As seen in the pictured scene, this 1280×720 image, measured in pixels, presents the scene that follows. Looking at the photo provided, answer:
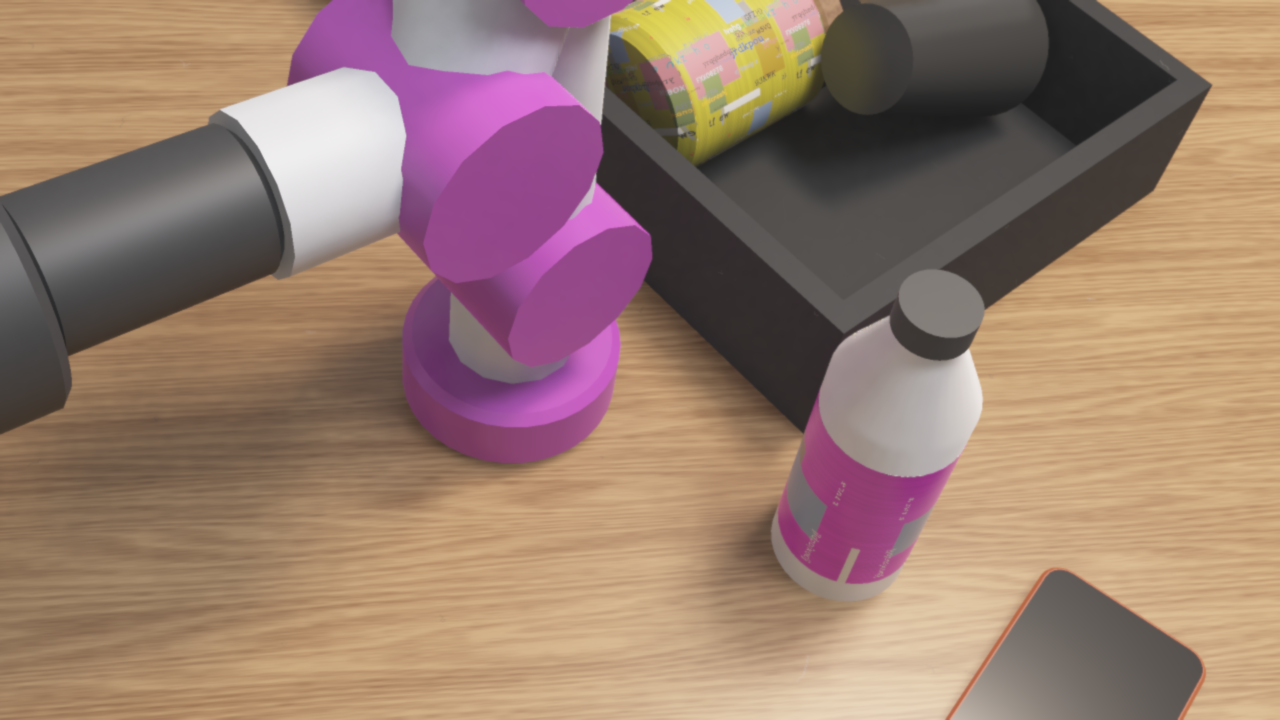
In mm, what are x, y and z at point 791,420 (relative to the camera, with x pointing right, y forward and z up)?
(68, 694, -27)

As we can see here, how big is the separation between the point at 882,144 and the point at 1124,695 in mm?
313

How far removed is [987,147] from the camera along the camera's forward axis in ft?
2.67

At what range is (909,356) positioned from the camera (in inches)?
21.25

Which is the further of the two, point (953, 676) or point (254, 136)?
point (953, 676)

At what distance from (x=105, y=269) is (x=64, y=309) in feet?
0.05

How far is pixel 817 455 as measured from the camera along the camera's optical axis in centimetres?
58.8

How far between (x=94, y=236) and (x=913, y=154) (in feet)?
1.58

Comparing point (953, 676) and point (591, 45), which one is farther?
point (953, 676)

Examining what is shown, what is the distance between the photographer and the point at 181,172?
0.44m

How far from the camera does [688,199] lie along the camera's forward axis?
67.2 centimetres

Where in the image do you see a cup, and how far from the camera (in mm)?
(935, 56), 724 mm

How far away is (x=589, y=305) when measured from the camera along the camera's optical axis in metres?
0.61

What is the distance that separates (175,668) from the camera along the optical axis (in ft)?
1.94

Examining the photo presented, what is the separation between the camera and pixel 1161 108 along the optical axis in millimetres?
738

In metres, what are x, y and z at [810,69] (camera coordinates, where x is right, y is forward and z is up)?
(0.083, 0.754, 0.141)

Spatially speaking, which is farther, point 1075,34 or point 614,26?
point 1075,34

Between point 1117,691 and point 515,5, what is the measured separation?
0.37 metres
